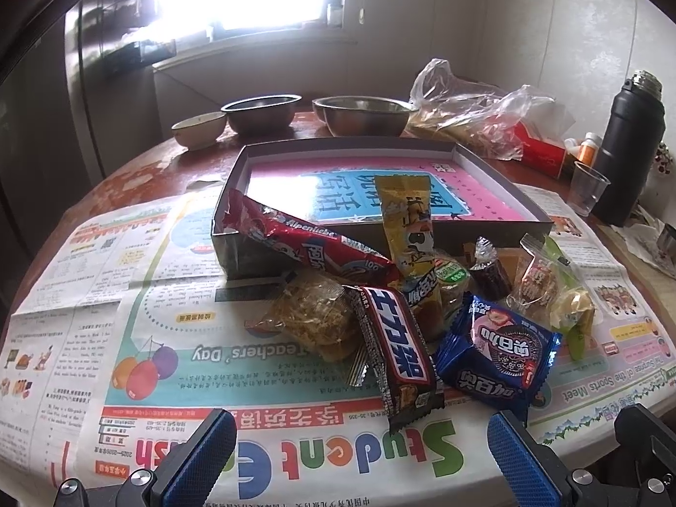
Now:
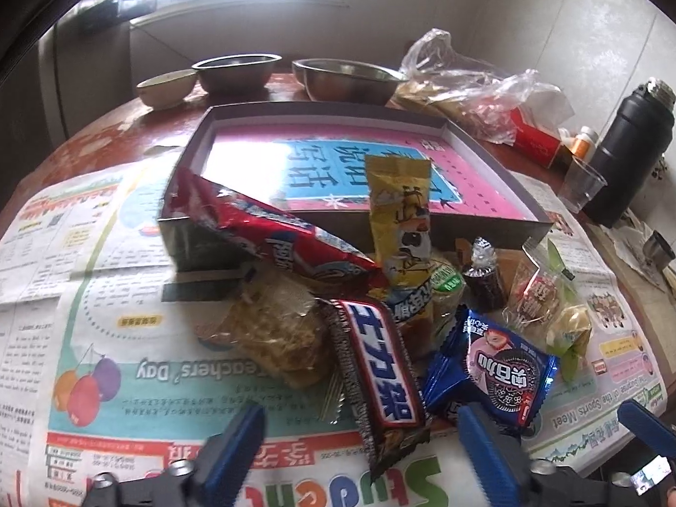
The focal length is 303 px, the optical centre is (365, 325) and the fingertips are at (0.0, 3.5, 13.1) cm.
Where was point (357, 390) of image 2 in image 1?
[377, 353]
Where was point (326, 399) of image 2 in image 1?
[353, 367]
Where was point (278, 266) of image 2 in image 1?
[313, 266]
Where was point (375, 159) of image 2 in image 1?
[383, 178]
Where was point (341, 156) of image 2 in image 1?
[362, 183]
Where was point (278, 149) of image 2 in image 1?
[307, 181]
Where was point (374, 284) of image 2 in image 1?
[391, 278]
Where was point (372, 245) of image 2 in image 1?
[387, 248]
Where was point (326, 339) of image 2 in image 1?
[352, 319]
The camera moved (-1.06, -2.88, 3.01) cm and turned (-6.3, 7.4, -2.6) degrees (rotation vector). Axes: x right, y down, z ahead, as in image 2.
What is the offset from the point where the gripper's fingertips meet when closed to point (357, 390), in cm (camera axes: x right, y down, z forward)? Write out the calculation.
Same point in image 1: (377, 353)
Lens distortion: small
Corrected for the turn = (377, 353) rotated by (6.3, -7.4, 2.6) degrees = (337, 319)
Shift in y = 319 - 390 = -71 px
Pixels from centre = 319 - 325 = -6 px
Depth = (focal length * move down - pixels from centre * move ahead) / shift = (303 * (-2.88) - (-6) * 3.01) / (-71) = (-872.64 - (-18.06)) / (-71) = -854.58 / (-71) = 12.0 cm
Right of the camera = (x - centre x) * depth / focal length = (357 - 365) * 12.0 / 303 = -0.3 cm
Down from the camera = (y - centre y) * depth / focal length = (390 - 325) * 12.0 / 303 = 2.6 cm
Offset = (right, down, depth) - fingertips = (-0.3, 2.6, 12.0) - (0.0, 3.5, 13.1) = (-0.3, -0.9, -1.1) cm
Would the fingertips close on that exact spot? maybe
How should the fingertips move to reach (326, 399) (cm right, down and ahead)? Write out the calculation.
Same point in image 1: (353, 367)
Lens distortion: small
Corrected for the turn = (353, 367) rotated by (6.3, -7.4, 2.6) degrees = (312, 332)
Shift in y = 332 - 399 = -67 px
Pixels from centre = 332 - 325 = 7 px
Depth = (focal length * move down - pixels from centre * move ahead) / shift = (303 * (-2.88) - 7 * 3.01) / (-67) = (-872.64 - 21.07) / (-67) = -893.71 / (-67) = 13.3 cm
Right of the camera = (x - centre x) * depth / focal length = (326 - 365) * 13.3 / 303 = -1.7 cm
Down from the camera = (y - centre y) * depth / focal length = (399 - 325) * 13.3 / 303 = 3.2 cm
Offset = (right, down, depth) - fingertips = (-1.7, 3.2, 13.3) - (0.0, 3.5, 13.1) = (-1.7, -0.3, 0.2) cm
Would the fingertips close on that exact spot? yes
